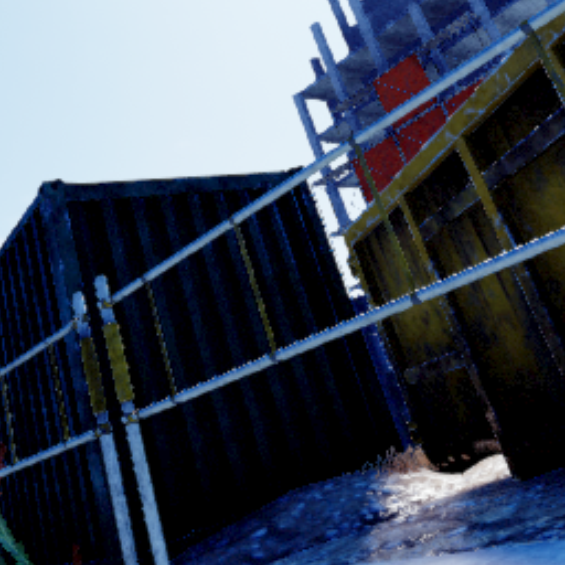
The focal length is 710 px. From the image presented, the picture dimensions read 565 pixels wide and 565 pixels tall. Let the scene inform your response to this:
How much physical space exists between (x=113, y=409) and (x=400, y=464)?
1.92 meters

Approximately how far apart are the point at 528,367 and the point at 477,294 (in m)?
0.44

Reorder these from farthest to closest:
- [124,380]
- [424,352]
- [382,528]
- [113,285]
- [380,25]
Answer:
[380,25], [113,285], [424,352], [382,528], [124,380]

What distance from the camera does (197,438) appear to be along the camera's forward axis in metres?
5.13

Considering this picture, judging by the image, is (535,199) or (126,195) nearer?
(535,199)

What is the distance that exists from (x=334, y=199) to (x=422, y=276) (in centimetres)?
4931

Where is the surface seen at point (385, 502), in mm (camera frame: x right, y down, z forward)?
(546, 1161, 4406)

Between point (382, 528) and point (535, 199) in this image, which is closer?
point (535, 199)

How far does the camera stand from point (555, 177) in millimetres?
3062

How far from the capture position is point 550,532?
280cm

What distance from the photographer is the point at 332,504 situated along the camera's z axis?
14.9 feet

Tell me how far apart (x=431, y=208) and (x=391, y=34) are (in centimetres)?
4919

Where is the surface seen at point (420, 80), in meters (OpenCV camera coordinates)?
(8.79, -13.23, 44.69)

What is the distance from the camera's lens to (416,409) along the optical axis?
494 cm

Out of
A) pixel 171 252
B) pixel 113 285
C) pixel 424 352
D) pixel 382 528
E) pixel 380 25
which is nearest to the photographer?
pixel 382 528

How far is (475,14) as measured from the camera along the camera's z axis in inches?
1715

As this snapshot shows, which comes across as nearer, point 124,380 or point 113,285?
point 124,380

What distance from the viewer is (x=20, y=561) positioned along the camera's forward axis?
5.06 meters

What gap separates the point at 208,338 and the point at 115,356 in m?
2.26

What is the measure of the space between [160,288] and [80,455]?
4.04ft

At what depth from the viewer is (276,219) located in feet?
20.2

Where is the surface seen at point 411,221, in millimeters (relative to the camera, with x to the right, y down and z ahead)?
(738, -394, 4232)

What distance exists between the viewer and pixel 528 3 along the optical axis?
1678 inches
